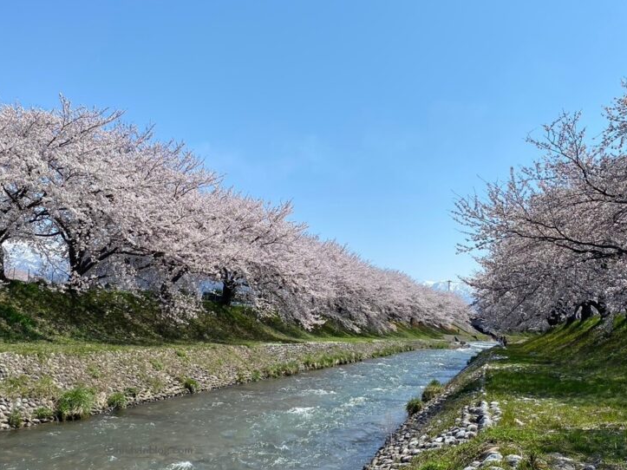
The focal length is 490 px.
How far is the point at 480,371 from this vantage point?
24.3m

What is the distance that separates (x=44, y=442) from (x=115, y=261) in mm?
18550

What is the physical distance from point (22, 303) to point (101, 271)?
6.80 metres

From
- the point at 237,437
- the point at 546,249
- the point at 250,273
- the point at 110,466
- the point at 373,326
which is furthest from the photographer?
the point at 373,326

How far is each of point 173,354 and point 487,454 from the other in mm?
20491

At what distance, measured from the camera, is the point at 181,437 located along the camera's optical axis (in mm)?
15911

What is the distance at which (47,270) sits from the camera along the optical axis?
2753cm

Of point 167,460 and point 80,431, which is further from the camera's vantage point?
point 80,431

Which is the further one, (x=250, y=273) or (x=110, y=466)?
(x=250, y=273)

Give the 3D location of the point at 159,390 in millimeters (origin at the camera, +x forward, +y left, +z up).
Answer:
(22204, 6926, -7025)

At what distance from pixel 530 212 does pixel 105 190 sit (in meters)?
22.5

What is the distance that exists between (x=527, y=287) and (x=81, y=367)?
22.2m

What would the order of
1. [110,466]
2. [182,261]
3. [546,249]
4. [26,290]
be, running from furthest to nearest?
[182,261] > [26,290] > [546,249] > [110,466]

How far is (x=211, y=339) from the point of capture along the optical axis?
34902 mm

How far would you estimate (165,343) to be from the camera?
2940cm

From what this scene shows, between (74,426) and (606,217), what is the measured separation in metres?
19.5

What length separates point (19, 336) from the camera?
23.1 metres

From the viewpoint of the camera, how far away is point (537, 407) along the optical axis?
529 inches

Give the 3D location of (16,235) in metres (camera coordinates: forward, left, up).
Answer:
(25.60, 15.07, -0.05)

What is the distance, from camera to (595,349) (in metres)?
27.5

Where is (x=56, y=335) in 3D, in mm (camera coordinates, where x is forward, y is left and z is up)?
(24882, 12785, -5027)

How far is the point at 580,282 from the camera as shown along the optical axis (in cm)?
2551

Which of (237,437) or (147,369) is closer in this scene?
(237,437)
